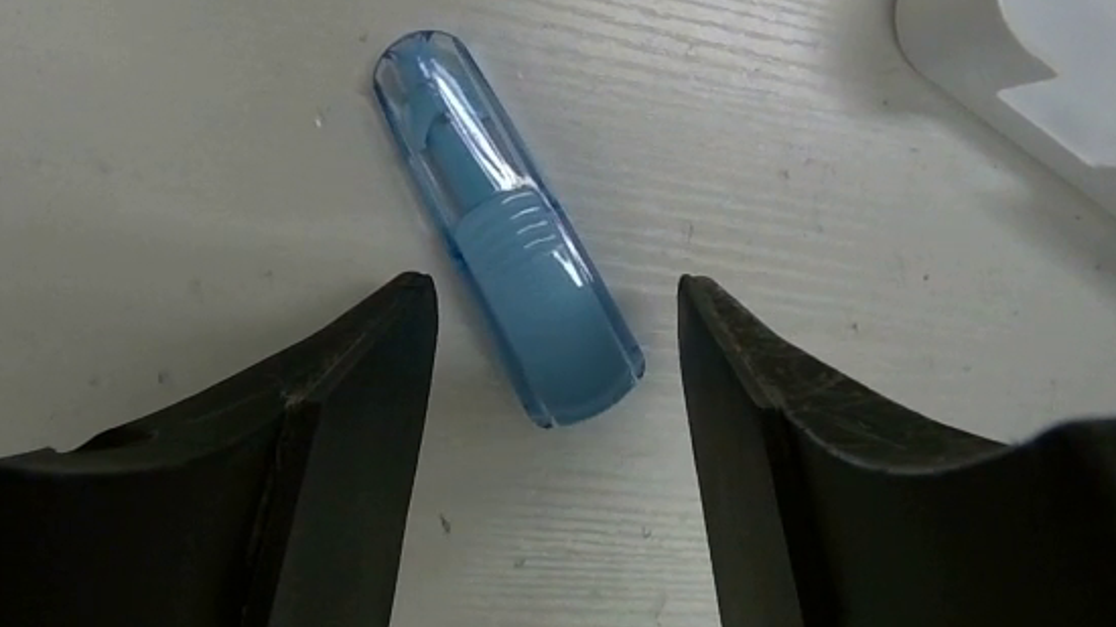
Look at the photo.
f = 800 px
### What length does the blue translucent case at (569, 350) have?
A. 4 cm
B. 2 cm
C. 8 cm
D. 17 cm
C

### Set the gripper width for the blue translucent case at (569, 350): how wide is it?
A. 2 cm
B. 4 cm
A

